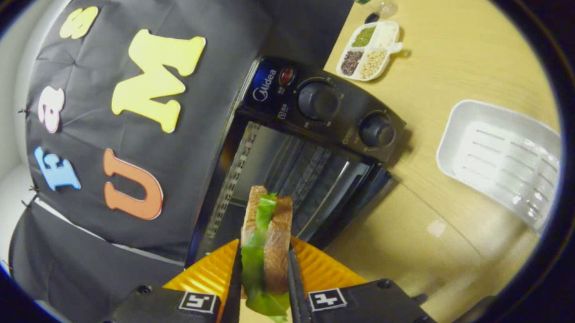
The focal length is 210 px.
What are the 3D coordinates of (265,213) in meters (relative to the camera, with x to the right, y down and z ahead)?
(-0.013, 0.039, 0.127)

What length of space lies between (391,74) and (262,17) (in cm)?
38.4

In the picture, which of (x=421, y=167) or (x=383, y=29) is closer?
(x=421, y=167)

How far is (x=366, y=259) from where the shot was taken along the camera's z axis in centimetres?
20.8

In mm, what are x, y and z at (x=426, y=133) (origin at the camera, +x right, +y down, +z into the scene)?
(162, -35, 189)

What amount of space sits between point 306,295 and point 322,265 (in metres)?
0.031

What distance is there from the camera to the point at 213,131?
0.592 meters

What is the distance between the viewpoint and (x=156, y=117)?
52.7 centimetres

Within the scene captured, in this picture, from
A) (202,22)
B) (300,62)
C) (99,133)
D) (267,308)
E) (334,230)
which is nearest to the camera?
(267,308)

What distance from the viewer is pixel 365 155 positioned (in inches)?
8.22

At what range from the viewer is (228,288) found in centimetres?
7.4

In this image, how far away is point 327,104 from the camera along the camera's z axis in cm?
16.1

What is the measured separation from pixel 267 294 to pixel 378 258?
15.3 cm

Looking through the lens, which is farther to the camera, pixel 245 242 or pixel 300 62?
pixel 300 62

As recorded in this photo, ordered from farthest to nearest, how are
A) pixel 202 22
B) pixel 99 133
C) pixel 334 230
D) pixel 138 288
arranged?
pixel 99 133, pixel 202 22, pixel 334 230, pixel 138 288

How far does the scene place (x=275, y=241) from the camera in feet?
0.383

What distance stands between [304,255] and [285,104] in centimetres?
12.8

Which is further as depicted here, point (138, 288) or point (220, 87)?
point (220, 87)

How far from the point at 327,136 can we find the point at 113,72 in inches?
28.81

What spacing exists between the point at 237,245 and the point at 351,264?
7.02 inches

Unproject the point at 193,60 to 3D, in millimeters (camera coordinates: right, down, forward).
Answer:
(-265, -338, 473)

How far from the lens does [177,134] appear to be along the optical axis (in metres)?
0.570

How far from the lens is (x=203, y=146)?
607 mm
